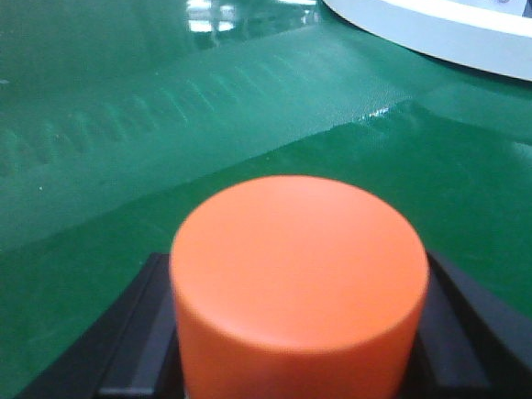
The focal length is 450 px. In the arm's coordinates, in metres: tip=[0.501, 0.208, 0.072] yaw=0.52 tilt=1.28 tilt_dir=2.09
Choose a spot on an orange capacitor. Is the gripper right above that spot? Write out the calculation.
Orange capacitor: at (300, 272)
Where the gripper would land: (294, 276)
Gap right in the image ≈ -0.001 m
Gap up in the image ≈ -0.030 m
Image right, in the arm's axes = (cos(yaw), sin(yaw)) = (cos(0.52), sin(0.52)) = (0.868, 0.497)
Image up, in the arm's axes = (-sin(yaw), cos(yaw)) = (-0.497, 0.868)
Move = gap right × image right + gap up × image up = -0.001 × (0.868, 0.497) + (-0.030) × (-0.497, 0.868) = (0.014, -0.027) m
New position = tip + move = (0.501, 0.208) + (0.014, -0.027) = (0.515, 0.181) m
Length of the move = √(0.014² + (-0.027)²) = 0.030 m
Lined up (within 0.02 m)? 0.030 ≥ 0.02, so no
